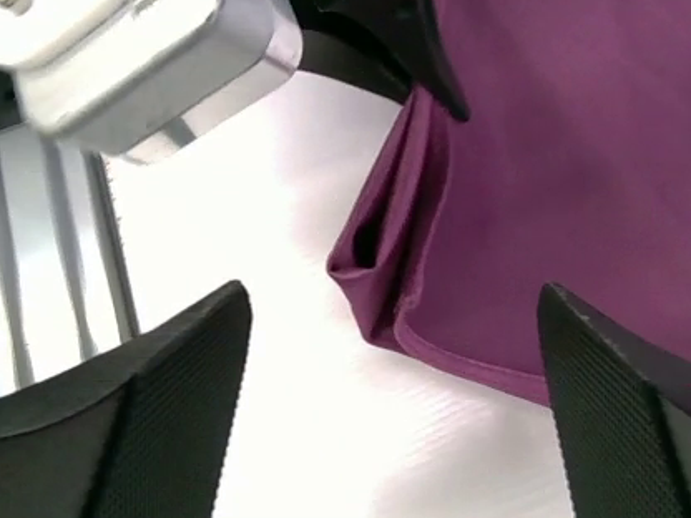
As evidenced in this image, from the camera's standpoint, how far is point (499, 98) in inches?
11.60

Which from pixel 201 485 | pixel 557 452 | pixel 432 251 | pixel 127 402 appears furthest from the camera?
pixel 432 251

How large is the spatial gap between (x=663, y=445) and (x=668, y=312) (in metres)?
0.194

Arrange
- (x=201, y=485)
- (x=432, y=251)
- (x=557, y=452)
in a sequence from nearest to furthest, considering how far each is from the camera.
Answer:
(x=201, y=485) → (x=557, y=452) → (x=432, y=251)

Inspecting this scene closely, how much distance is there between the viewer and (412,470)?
0.255 metres

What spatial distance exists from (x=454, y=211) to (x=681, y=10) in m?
0.152

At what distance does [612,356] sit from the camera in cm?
10.1

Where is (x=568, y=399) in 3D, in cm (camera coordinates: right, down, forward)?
(4.4, 2.7, 12.5)

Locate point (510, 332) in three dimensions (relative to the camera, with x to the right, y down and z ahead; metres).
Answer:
(0.067, 0.030, 0.261)

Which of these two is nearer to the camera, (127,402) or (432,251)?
(127,402)

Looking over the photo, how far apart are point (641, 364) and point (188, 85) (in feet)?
0.279

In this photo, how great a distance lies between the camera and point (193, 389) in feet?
0.382

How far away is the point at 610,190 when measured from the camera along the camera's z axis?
27.2 cm

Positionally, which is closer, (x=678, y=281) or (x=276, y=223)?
(x=678, y=281)

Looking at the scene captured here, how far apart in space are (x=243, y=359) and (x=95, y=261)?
181mm

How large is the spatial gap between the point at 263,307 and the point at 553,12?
19.7cm

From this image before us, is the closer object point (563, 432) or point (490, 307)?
point (563, 432)

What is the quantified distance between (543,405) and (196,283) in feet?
0.513

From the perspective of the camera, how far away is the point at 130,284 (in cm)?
30.1

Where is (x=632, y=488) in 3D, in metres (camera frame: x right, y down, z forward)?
(0.041, 0.033, 0.092)

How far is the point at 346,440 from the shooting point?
26.2cm

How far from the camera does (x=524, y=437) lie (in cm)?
25.0

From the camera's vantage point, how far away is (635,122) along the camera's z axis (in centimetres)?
28.0
